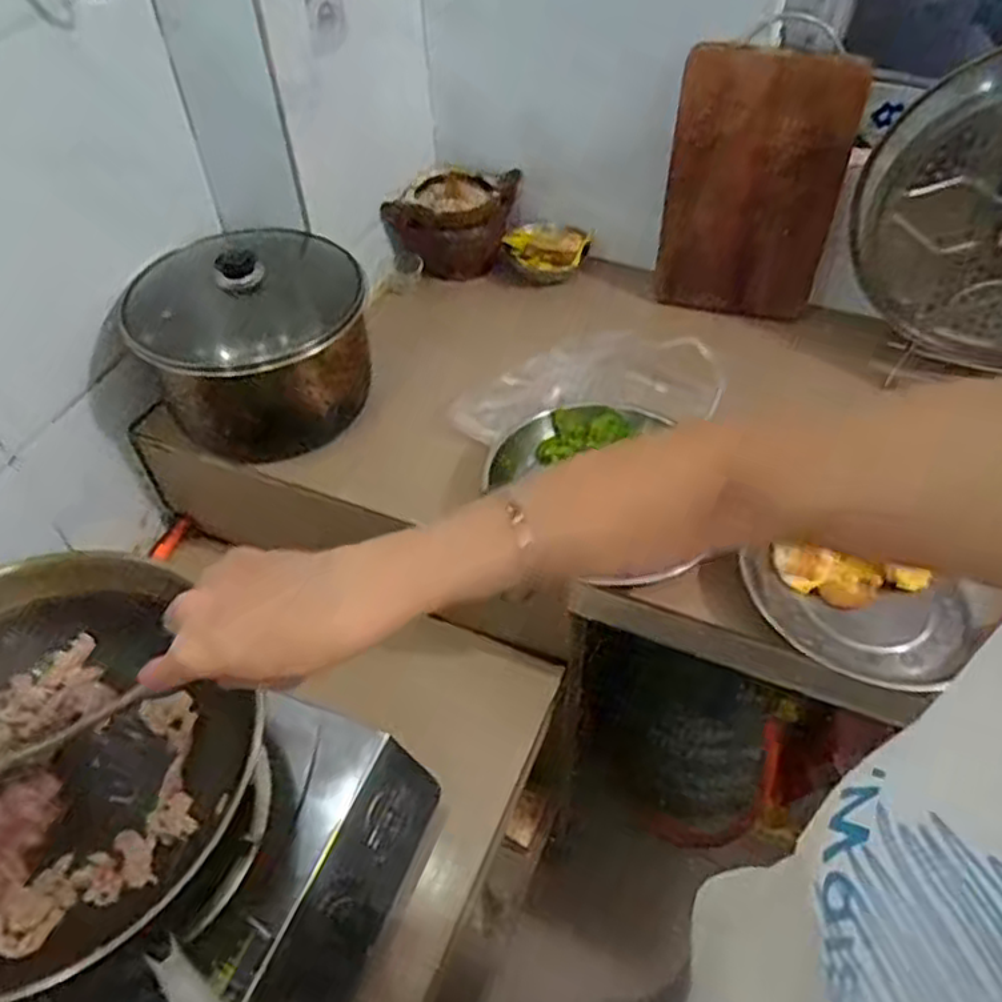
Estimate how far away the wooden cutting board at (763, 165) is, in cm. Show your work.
Edges: (785, 49), (745, 317)
Actual size ≈ 30.2 cm
Size in the image = √((785 − 745)² + (317 − 49)²) = 271 px
Focal length ≈ 830 px
Depth = focal length × actual size ÷ size in the image = 830 × 30.2 ÷ 271 = 92.5 cm
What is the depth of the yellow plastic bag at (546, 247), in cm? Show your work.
Edges: (502, 241), (587, 253)
Actual size ≈ 10.6 cm
Size in the image = √((587 − 502)² + (253 − 241)²) = 86 px
Depth = focal length × actual size ÷ size in the image = 830 × 10.6 ÷ 86 = 102.3 cm
